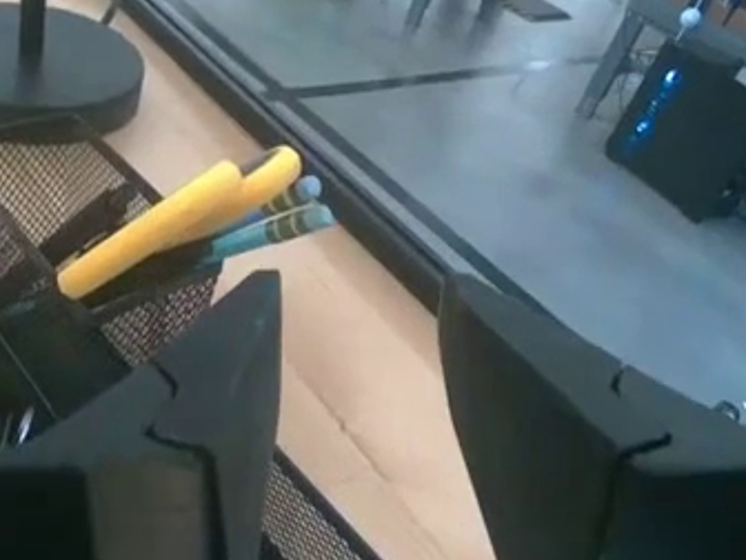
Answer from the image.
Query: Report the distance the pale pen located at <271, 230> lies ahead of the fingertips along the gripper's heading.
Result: Approx. 0.093 meters.
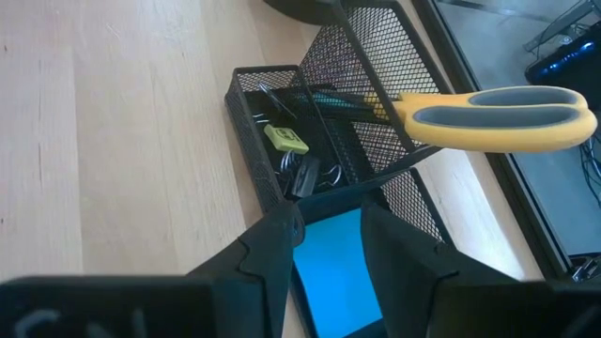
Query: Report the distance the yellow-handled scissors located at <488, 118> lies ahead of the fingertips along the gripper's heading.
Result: Approx. 0.032 meters.
